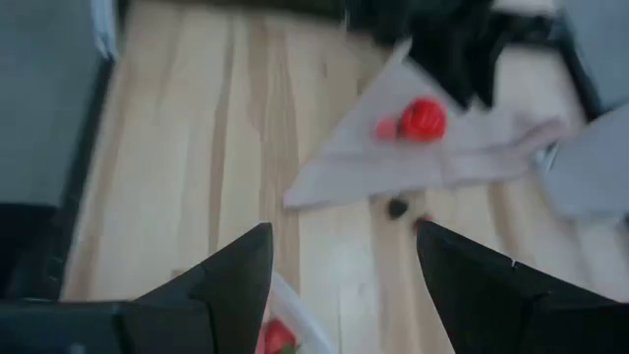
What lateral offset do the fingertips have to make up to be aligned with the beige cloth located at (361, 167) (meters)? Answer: It's 0.049 meters to the right.
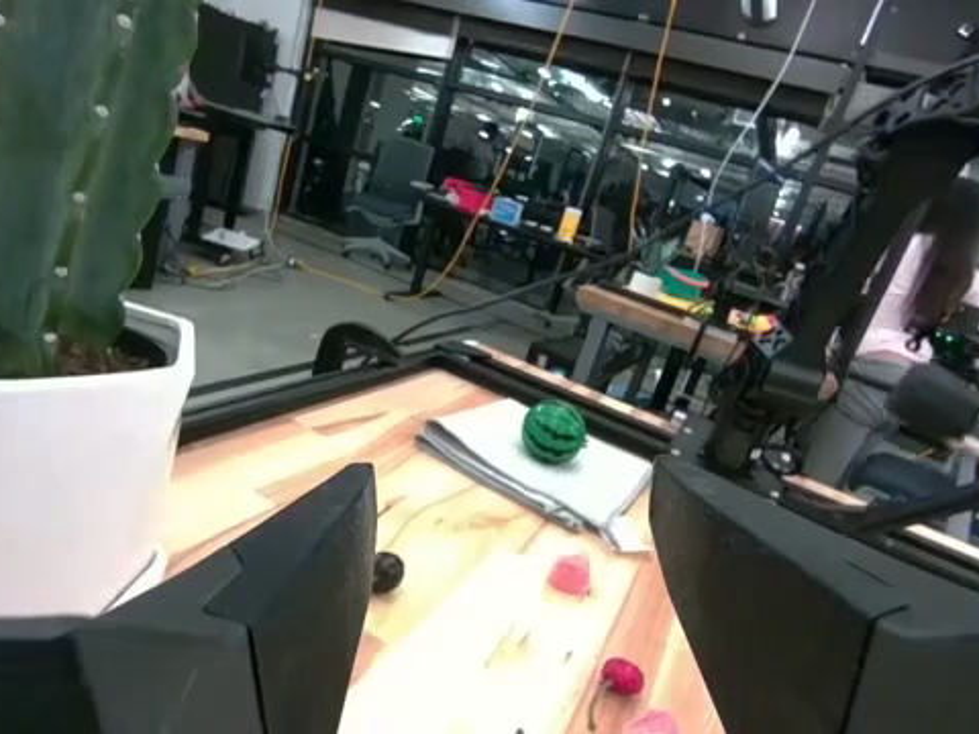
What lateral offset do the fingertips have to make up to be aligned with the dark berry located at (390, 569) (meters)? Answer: It's 0.046 meters to the left.
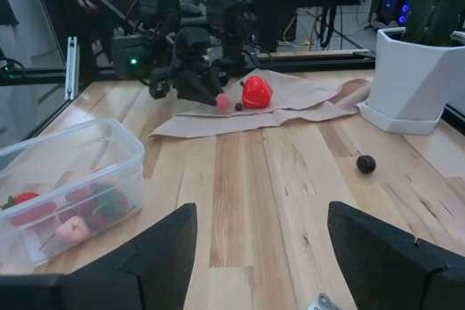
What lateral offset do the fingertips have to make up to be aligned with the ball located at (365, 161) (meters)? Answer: It's 0.166 meters to the right.
